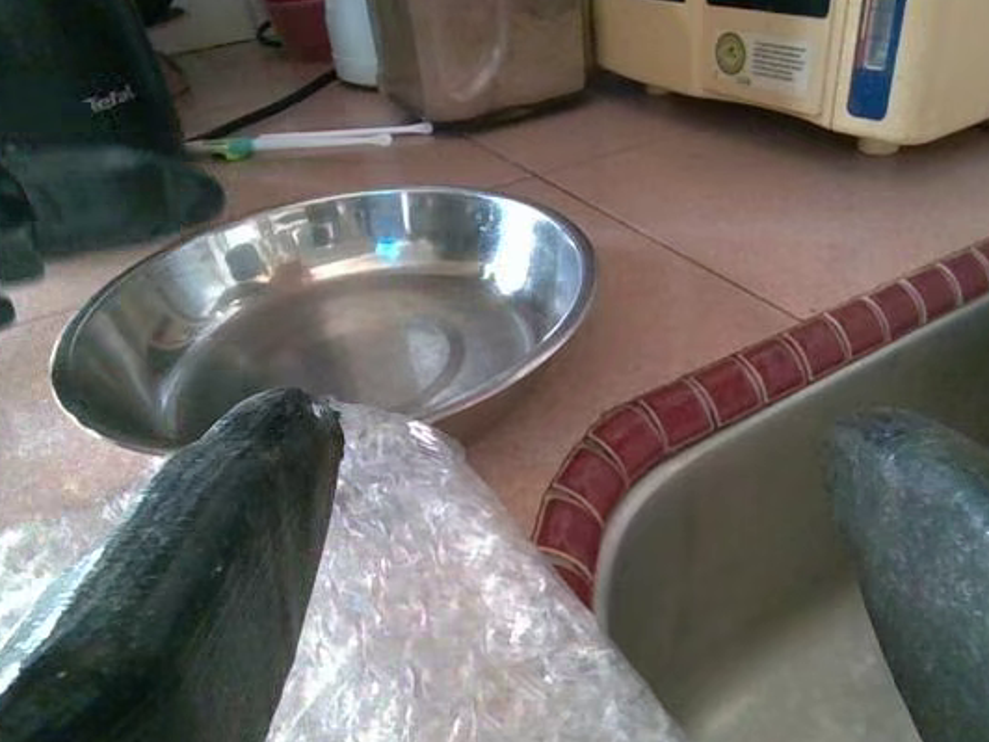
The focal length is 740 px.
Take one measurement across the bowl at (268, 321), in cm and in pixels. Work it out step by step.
Actual size ~ 16.4 cm
Edge pixels: (54, 348), (593, 282)
Size in the image = sqrt((593 - 54)**2 + (348 - 282)**2) = 543 px
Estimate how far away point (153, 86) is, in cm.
39.0
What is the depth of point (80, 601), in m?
0.059
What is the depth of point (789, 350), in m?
0.244
